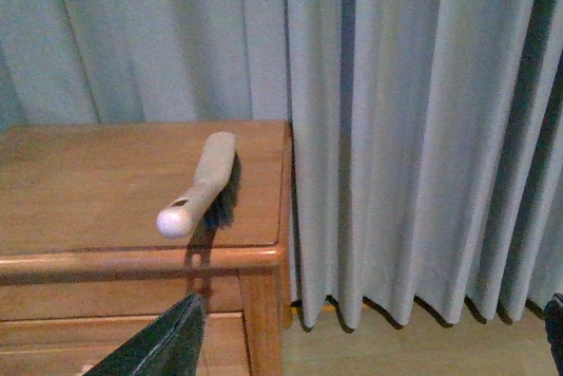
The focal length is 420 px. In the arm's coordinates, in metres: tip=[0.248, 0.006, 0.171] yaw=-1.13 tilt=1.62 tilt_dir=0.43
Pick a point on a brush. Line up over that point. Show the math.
Brush: at (209, 200)
Where the gripper would land: below the picture
Offset right in the picture ≈ -0.132 m
Offset up in the picture ≈ 0.282 m
Picture right, in the arm's axes = (cos(yaw), sin(yaw)) = (cos(-1.13), sin(-1.13)) = (0.427, -0.904)
Picture up, in the arm's axes = (-sin(yaw), cos(yaw)) = (0.904, 0.427)
Move = offset right * picture right + offset up * picture up = -0.132 * (0.427, -0.904) + 0.282 * (0.904, 0.427) = (0.199, 0.240) m
Target = tip + move = (0.248, 0.006) + (0.199, 0.240) = (0.447, 0.246) m
Length of the move = sqrt(0.199^2 + 0.240^2) = 0.312 m
Lined up already (within 0.02 m)? 0.312 >= 0.02, so no
